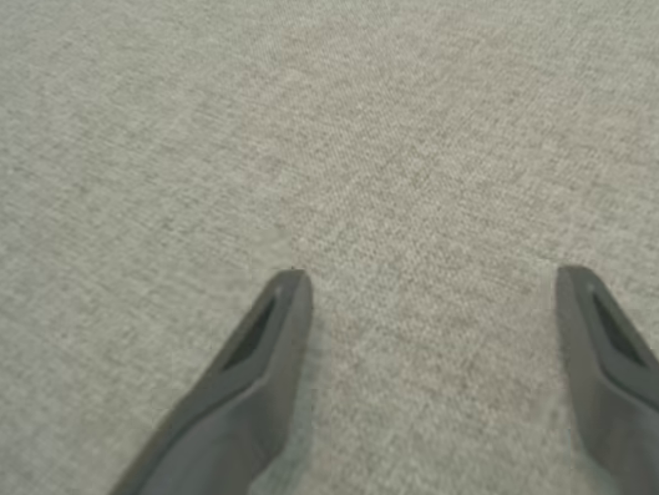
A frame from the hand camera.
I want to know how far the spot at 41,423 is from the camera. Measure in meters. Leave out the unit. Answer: 0.109
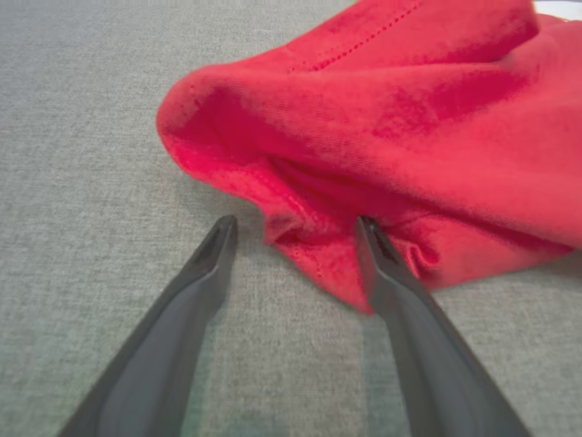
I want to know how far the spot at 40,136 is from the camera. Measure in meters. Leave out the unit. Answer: 0.121
